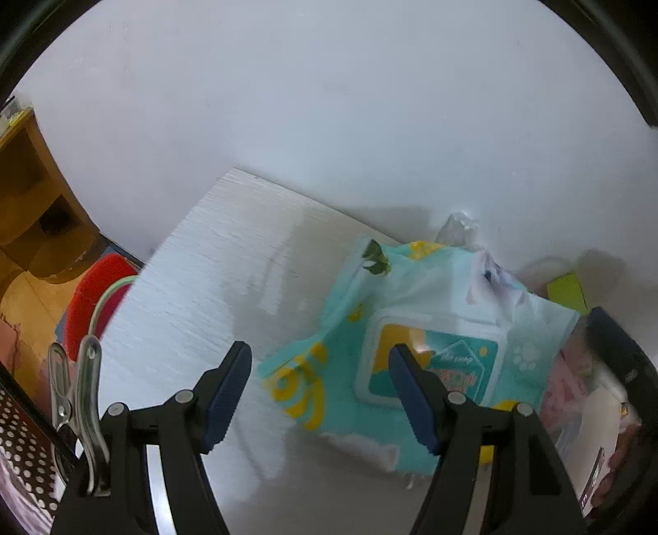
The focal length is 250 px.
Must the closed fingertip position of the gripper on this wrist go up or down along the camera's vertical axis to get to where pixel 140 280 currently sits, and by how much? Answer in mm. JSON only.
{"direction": "up", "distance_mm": 35}

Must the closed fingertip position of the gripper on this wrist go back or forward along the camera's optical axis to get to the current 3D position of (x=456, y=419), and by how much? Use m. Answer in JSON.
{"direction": "back", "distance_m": 0.068}

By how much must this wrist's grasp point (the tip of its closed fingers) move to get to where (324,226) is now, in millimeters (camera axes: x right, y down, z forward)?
(3, -83, 91)

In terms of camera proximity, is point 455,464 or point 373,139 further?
point 373,139

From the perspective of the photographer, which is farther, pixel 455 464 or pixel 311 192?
pixel 311 192

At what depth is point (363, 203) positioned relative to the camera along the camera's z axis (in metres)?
0.233

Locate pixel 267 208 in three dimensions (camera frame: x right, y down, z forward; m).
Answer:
(-0.049, -0.065, 0.216)

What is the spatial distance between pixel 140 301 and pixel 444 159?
255 millimetres

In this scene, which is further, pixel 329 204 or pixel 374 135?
pixel 329 204

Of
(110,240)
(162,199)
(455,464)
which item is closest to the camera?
(455,464)

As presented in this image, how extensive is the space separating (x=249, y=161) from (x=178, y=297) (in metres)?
0.159

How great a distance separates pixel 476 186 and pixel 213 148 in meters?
0.267

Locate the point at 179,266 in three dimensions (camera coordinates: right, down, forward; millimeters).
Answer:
(-109, -11, 172)

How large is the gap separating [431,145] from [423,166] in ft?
0.069

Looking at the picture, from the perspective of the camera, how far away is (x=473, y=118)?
122mm

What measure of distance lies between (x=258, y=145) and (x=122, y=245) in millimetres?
922

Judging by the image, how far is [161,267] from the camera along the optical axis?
168 millimetres

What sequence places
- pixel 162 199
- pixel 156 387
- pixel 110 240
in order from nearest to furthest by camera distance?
pixel 156 387 < pixel 162 199 < pixel 110 240

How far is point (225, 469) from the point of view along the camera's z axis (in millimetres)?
122

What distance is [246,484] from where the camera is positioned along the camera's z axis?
121mm

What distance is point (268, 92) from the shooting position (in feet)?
0.532

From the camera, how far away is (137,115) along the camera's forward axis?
20.9 cm

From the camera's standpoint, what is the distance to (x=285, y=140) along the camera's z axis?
0.202 m

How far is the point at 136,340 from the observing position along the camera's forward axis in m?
0.140

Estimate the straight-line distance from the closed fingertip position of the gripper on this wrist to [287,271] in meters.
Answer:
0.081

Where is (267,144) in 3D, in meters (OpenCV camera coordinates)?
(-0.051, -0.130, 0.211)

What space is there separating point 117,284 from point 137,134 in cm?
33.2
